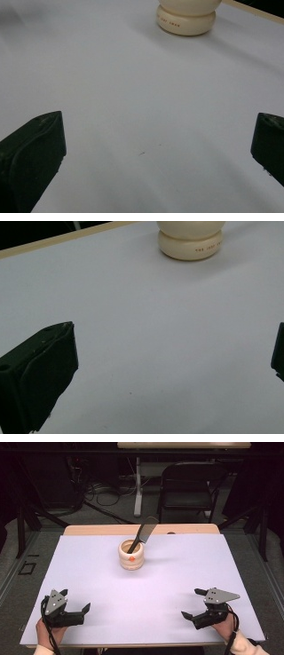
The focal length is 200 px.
point [251, 275] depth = 26 cm.
camera-to-pot at [190, 242] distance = 27 cm.
distance camera to point [242, 347] = 18 cm.
measured depth of point [239, 389] = 15 cm.
